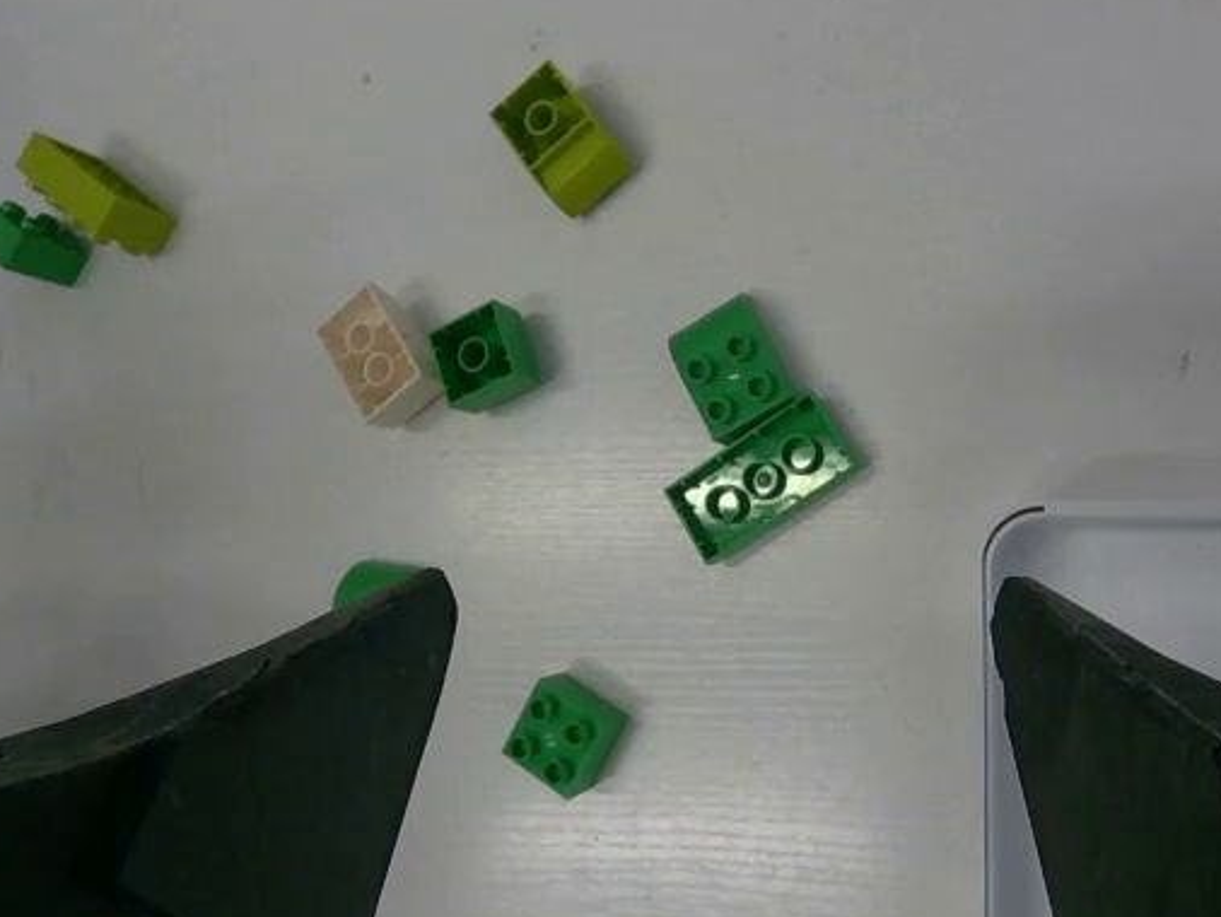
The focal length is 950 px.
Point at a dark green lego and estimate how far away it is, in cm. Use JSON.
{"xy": [563, 734], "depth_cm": 33.1}
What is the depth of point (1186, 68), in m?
0.306
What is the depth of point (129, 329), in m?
0.431
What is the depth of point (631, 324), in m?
0.356
